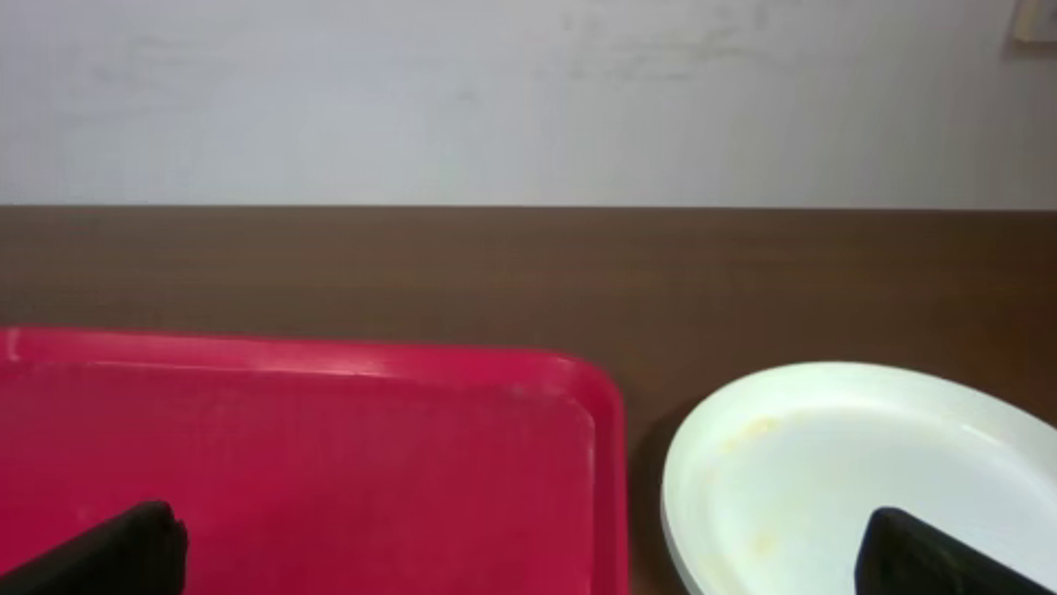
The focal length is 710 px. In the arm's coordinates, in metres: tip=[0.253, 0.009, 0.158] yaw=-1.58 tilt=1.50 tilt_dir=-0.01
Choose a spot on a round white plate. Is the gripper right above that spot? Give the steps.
Round white plate: at (820, 443)
Going straight down, the gripper lands: below the picture
Error right in the picture: about 0.141 m
Error up in the picture: about 0.193 m
Picture right, in the arm's axes = (cos(yaw), sin(yaw)) = (cos(-1.58), sin(-1.58)) = (-0.009, -1.000)
Picture up, in the arm's axes = (-sin(yaw), cos(yaw)) = (1.000, -0.009)
Move = error right * picture right + error up * picture up = 0.141 * (-0.009, -1.000) + 0.193 * (1.000, -0.009) = (0.192, -0.143) m
Target = tip + move = (0.253, 0.009) + (0.192, -0.143) = (0.445, -0.134) m
Length of the move = sqrt(0.192^2 + (-0.143)^2) = 0.239 m
Lined up (within 0.02 m)? 0.239 >= 0.02, so no
